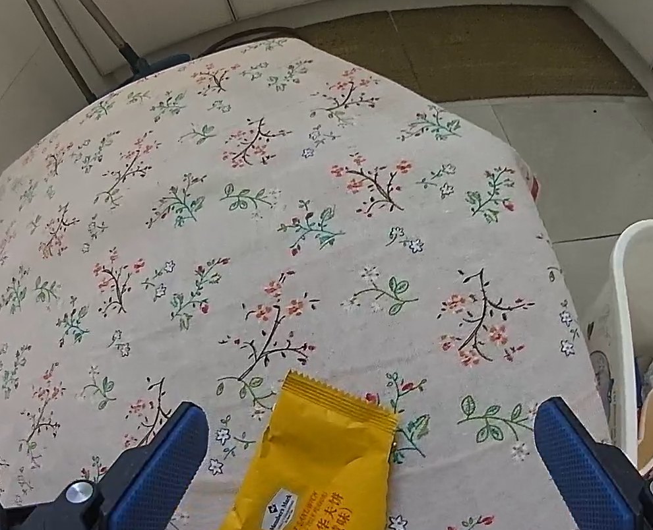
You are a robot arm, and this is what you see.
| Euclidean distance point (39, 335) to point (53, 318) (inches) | 0.9 |
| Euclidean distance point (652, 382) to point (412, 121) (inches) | 14.1 |
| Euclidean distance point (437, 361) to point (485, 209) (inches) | 4.0 |
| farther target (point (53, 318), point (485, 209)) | point (53, 318) |
